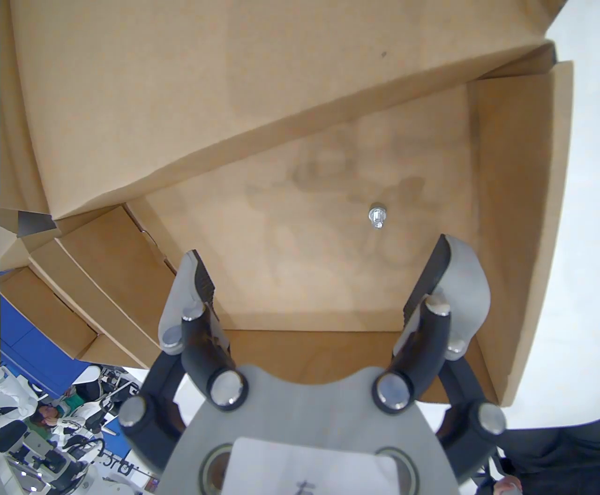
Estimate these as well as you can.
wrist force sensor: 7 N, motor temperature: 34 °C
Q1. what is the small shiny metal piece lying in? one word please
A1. box

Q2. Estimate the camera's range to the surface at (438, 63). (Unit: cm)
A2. About 6.7 cm

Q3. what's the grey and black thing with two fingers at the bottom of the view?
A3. it's a robot gripper.

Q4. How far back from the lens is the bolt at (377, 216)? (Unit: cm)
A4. About 15.4 cm

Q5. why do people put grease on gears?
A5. it cuts down friction and wear so the gears run smoothly and last longer.

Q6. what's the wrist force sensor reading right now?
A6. 7 N

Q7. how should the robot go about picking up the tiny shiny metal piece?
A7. line up carefully and close on it slowly, since it's small and could slip or roll away.

